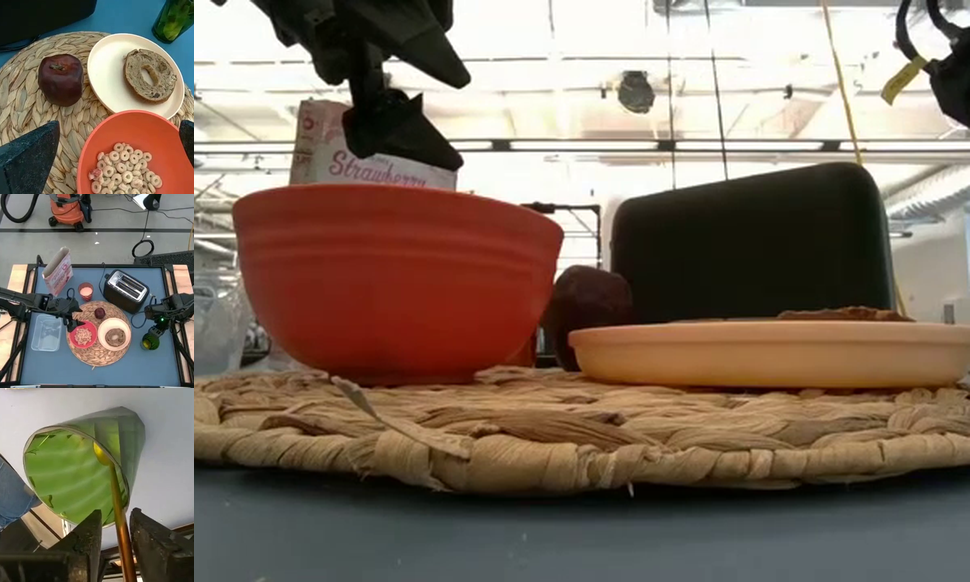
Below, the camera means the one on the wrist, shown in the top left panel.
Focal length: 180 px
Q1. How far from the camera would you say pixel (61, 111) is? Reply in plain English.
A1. The estimated depth of pixel (61, 111) from the camera is 26.3 centimetres.

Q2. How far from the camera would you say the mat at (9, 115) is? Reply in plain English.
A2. The estimated depth of the mat at (9, 115) from the camera is 24.2 centimetres.

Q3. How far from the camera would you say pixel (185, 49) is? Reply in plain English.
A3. The estimated depth of pixel (185, 49) from the camera is 41.7 centimetres.

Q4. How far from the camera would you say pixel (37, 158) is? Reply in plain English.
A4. The estimated depth of pixel (37, 158) from the camera is 8.0 centimetres.

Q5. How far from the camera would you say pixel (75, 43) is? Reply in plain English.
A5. The estimated depth of pixel (75, 43) from the camera is 32.5 centimetres.

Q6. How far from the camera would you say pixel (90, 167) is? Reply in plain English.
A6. The estimated depth of pixel (90, 167) from the camera is 22.2 centimetres.

